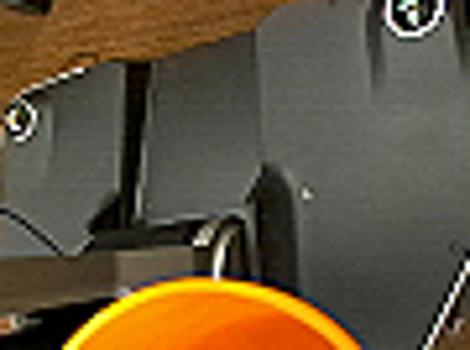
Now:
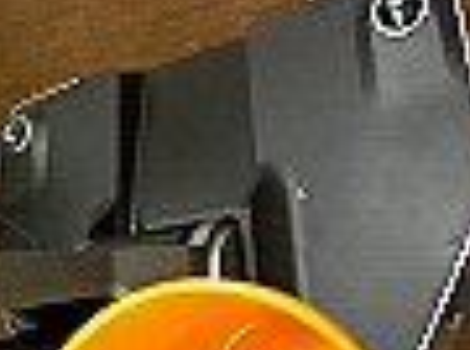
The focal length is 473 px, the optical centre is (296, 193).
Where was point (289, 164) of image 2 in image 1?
[295, 164]
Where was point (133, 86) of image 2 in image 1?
[139, 76]
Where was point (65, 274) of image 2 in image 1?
[69, 274]
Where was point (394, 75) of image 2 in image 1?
[405, 78]
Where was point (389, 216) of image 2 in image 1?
[394, 221]
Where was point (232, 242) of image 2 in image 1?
[237, 242]
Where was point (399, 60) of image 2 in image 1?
[411, 62]
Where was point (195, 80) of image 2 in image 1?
[203, 74]
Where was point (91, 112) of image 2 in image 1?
[97, 102]
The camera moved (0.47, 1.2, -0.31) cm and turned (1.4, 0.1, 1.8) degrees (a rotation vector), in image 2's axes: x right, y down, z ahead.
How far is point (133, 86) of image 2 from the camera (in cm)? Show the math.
In image 1: (139, 76)
Lens distortion: small
With the camera's turn undone = (139, 76) rotated by (-1.4, -0.1, -1.8) degrees = (136, 93)
Shift in y = 93 - 86 = 7 px, too small to triangulate
Estimated depth ≈ 63.3 cm
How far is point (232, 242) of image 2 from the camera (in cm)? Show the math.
In image 1: (237, 242)
Lens distortion: small
With the camera's turn undone = (237, 242) rotated by (-1.4, -0.1, -1.8) degrees = (238, 256)
Shift in y = 256 - 242 = 14 px
Pixels from centre = 256 - 193 = 63 px
Depth = (focal length × move down - pixels from centre × move ahead) / shift = (473 × 1.2 - 63 × (-0.31)) / 14 = (567.6 - (-19.53)) / 14 = 587.13 / 14 = 41.9 cm
